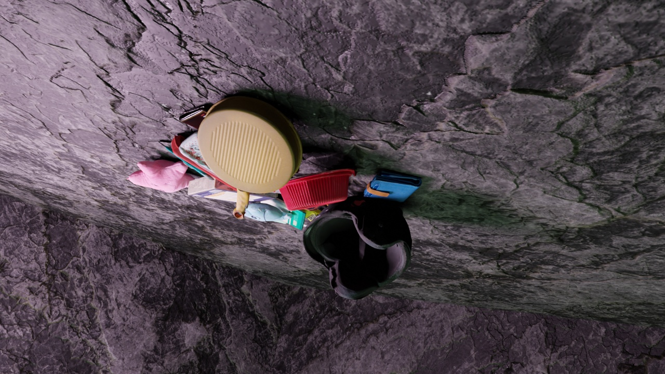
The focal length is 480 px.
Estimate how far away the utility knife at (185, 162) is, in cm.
112.6
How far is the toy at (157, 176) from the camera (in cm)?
131.3
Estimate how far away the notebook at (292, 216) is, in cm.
146.4
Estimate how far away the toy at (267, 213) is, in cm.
138.0
